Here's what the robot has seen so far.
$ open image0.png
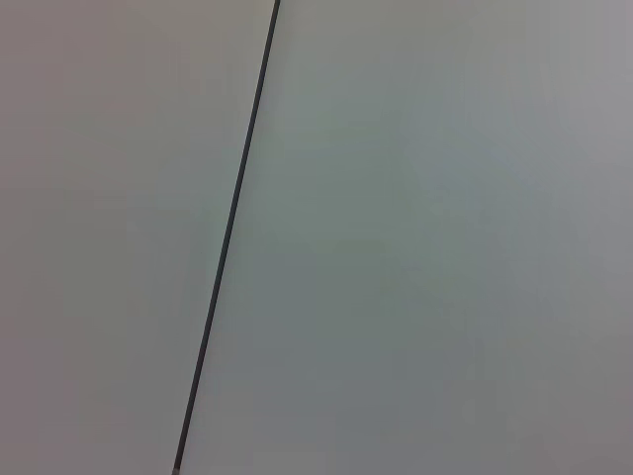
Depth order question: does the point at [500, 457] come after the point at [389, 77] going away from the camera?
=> No
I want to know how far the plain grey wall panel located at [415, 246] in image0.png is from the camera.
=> 17.7 inches
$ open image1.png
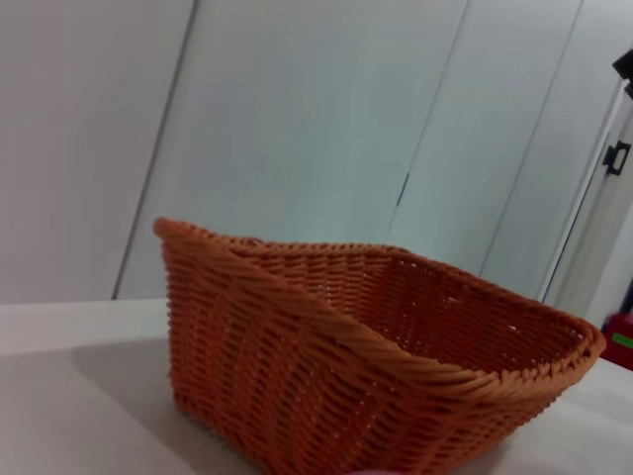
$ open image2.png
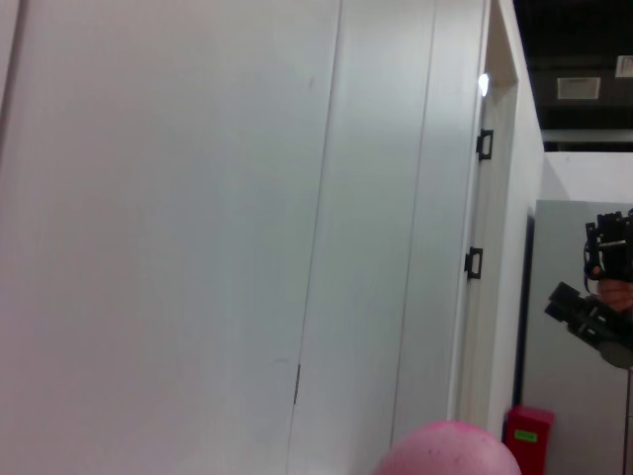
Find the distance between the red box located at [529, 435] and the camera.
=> 121.4 inches
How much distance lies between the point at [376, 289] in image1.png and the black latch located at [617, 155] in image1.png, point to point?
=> 86.0 inches
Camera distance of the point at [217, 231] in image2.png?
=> 20.7 inches
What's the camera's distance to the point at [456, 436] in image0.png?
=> 16.5 inches
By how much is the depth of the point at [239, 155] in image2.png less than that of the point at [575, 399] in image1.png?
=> 5.3 inches
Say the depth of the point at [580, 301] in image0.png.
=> 17.6 inches
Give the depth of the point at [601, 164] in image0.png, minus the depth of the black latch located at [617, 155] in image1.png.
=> -75.8 inches
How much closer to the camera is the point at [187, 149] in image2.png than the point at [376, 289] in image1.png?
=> 4.4 inches
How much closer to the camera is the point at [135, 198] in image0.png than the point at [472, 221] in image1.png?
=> 24.1 inches
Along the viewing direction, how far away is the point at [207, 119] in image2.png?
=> 19.2 inches
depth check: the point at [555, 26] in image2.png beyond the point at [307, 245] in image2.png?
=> Yes
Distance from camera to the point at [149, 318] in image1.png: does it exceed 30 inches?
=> No
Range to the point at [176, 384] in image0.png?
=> 16.3 inches
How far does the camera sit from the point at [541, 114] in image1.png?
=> 42.5 inches
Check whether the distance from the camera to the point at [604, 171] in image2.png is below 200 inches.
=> Yes
